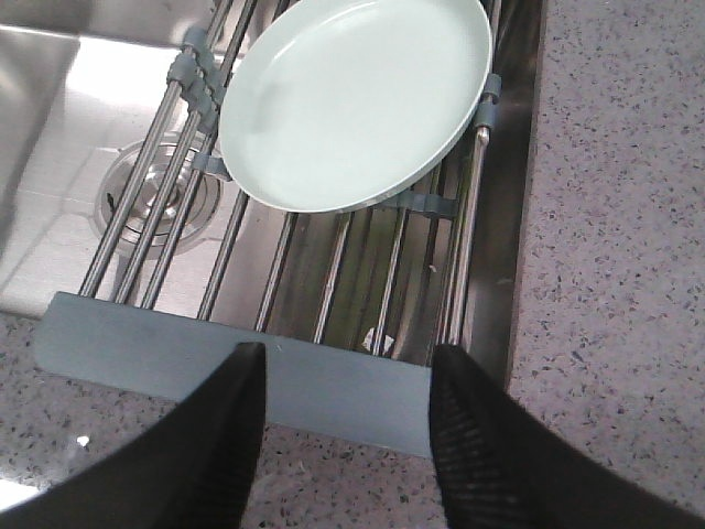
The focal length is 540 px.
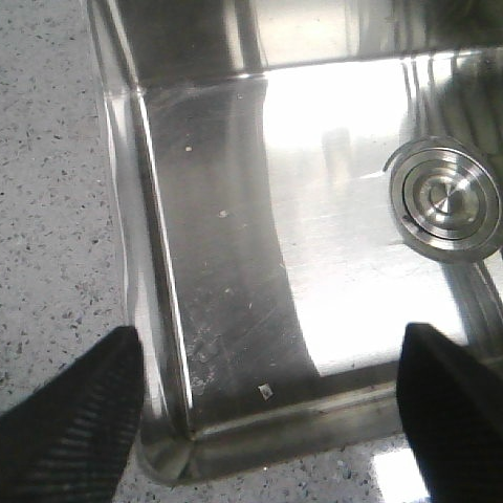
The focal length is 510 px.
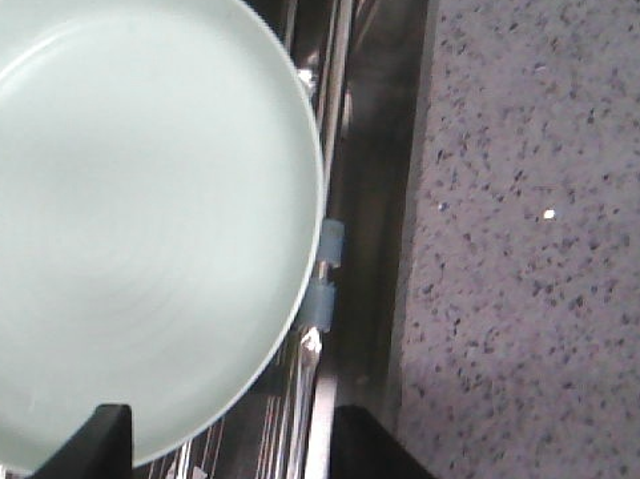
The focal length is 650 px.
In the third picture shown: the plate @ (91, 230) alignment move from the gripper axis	left by 0.05 m / up by 0.00 m
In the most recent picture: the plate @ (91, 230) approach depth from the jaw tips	0.14 m
